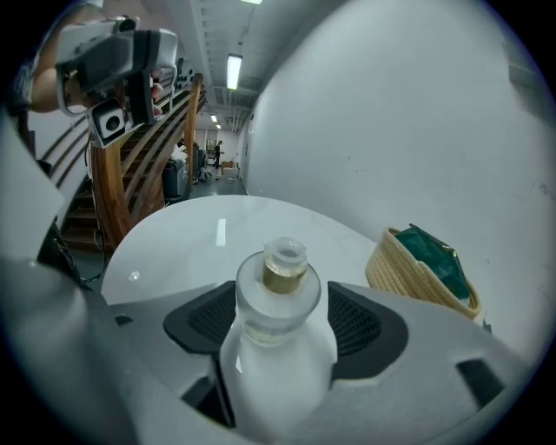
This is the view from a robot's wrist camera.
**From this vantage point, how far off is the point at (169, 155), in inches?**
59.8 in

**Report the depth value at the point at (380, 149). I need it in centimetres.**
31.3 cm

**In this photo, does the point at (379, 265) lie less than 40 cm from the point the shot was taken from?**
yes

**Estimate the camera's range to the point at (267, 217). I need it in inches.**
13.6 in

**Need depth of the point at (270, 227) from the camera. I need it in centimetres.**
30.8 cm

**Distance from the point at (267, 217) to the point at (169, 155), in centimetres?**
221.6 cm

